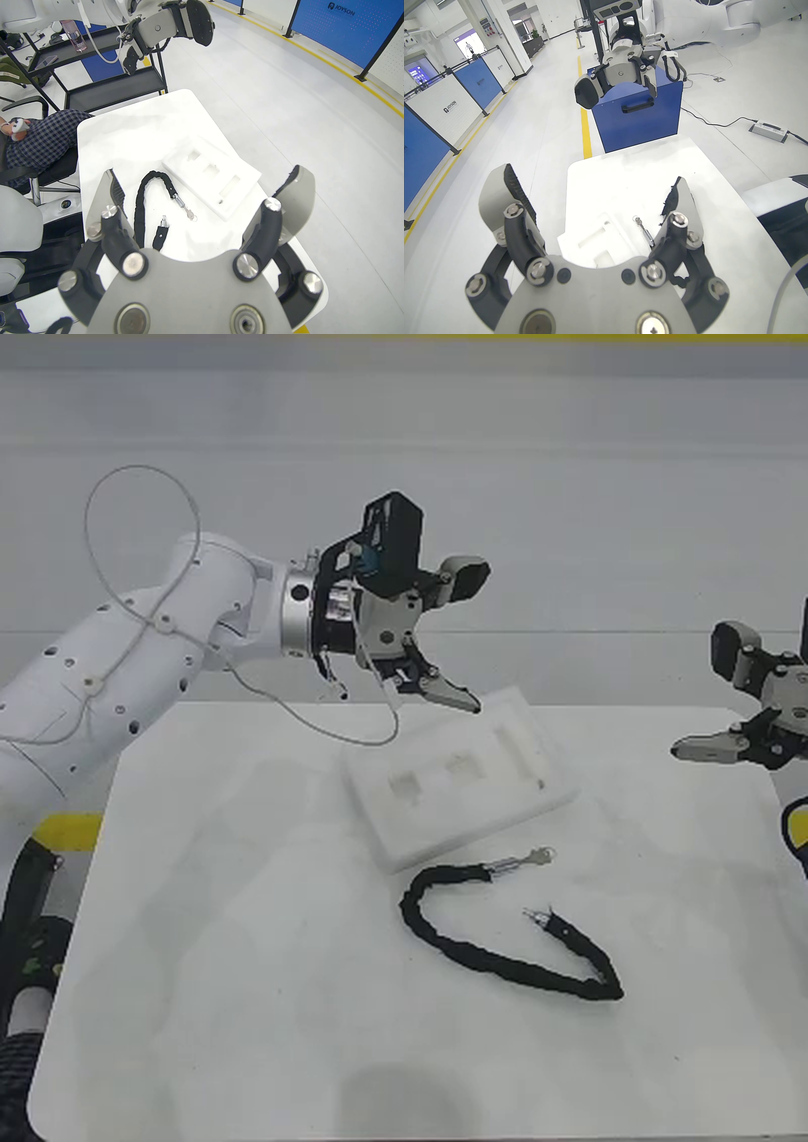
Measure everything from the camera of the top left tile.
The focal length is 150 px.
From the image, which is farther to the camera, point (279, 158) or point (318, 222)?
point (279, 158)

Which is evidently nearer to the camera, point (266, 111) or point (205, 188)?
point (205, 188)

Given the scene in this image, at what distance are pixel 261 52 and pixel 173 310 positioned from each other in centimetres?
310.6

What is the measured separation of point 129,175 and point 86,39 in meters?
1.081

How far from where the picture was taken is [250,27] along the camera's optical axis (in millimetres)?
2965

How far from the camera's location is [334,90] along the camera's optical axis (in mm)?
1841

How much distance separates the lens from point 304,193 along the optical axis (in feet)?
0.266

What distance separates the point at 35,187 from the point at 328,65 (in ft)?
11.777

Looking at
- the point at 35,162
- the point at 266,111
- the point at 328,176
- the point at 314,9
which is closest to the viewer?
the point at 35,162

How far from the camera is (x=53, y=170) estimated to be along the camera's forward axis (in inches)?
28.51

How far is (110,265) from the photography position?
1.403 ft

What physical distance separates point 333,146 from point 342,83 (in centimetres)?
129.9

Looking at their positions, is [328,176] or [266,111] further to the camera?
[266,111]

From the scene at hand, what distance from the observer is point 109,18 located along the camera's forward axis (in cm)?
30.0

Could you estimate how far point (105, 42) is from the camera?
0.889 m

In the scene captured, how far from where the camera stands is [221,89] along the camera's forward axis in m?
1.837

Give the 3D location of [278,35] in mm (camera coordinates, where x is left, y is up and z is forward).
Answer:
(-1549, 2439, 2715)

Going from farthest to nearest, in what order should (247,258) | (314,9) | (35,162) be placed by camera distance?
(314,9)
(35,162)
(247,258)

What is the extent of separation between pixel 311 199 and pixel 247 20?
4.521 m

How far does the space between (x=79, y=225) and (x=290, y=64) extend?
303.6 cm

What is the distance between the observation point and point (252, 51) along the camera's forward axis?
2387 millimetres

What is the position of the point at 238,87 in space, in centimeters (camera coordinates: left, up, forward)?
(-51.3, 92.9, 185.2)

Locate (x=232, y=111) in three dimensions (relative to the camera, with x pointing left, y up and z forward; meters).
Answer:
(-0.374, 0.549, 1.631)
